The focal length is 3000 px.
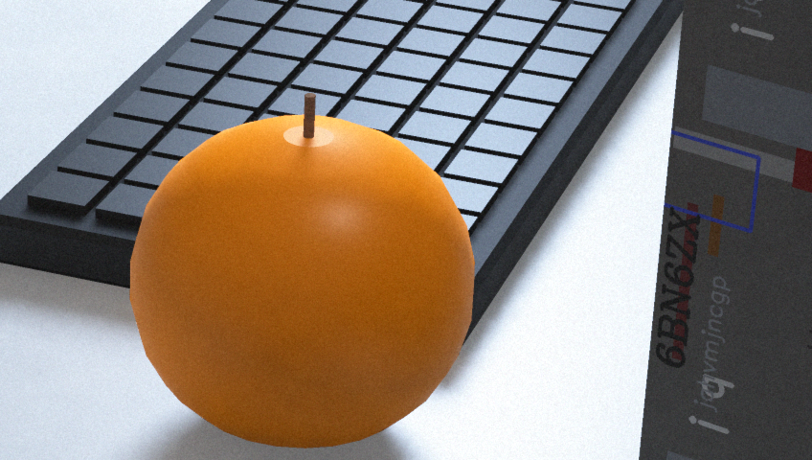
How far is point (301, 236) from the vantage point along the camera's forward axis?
2.163ft

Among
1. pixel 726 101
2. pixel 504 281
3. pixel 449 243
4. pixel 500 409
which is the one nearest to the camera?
pixel 726 101

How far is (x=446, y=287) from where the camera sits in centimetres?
67.6

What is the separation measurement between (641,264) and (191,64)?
149 mm

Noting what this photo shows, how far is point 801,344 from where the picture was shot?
64.1cm

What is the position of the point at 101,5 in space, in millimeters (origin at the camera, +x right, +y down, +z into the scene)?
(-95, -70, 936)

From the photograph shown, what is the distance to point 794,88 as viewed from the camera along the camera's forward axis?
61.9 centimetres

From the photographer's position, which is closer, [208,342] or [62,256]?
[208,342]

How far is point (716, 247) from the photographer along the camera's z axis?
2.112 ft

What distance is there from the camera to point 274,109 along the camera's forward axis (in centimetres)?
83.1

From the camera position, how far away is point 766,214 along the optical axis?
24.95 inches

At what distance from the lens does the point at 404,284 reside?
665 millimetres

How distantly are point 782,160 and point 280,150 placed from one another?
0.117 meters

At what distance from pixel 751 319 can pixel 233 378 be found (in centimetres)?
11.5

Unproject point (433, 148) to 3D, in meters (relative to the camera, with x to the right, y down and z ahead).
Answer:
(0.007, -0.022, 0.814)

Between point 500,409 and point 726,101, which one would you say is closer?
point 726,101

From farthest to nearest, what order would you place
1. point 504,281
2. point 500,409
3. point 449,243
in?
point 504,281
point 500,409
point 449,243

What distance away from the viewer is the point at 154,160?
79.8 cm

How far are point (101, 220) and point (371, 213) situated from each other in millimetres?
127

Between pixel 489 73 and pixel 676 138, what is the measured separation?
22.6cm

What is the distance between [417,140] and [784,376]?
0.653ft

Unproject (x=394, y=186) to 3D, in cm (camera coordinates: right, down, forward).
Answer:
(-0.2, -1.0, 67.3)
